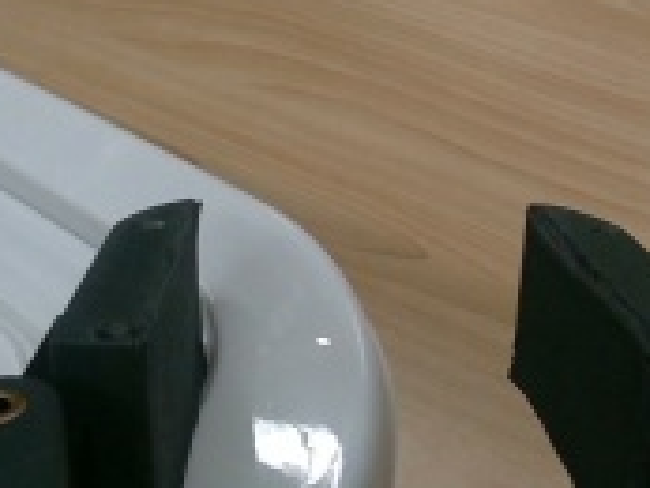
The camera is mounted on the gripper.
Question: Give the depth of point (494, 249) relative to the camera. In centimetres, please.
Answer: around 27.3cm

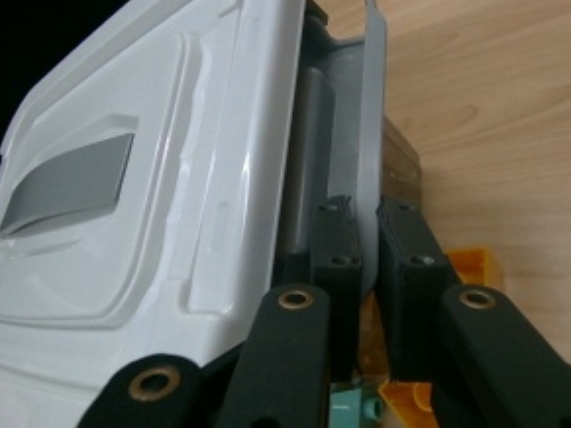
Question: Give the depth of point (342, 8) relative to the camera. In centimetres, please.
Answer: around 35.9cm

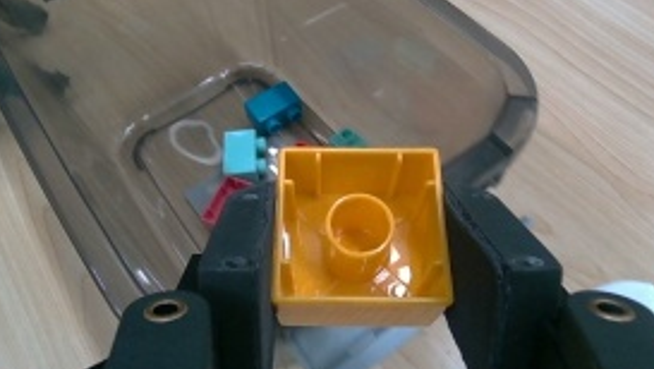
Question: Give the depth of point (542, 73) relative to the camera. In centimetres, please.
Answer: around 35.7cm

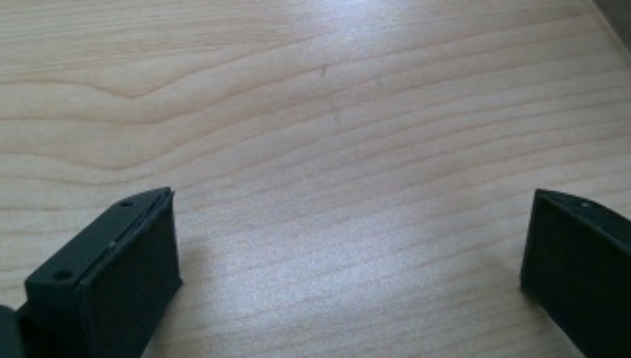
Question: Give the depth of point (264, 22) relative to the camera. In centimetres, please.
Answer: around 14.3cm

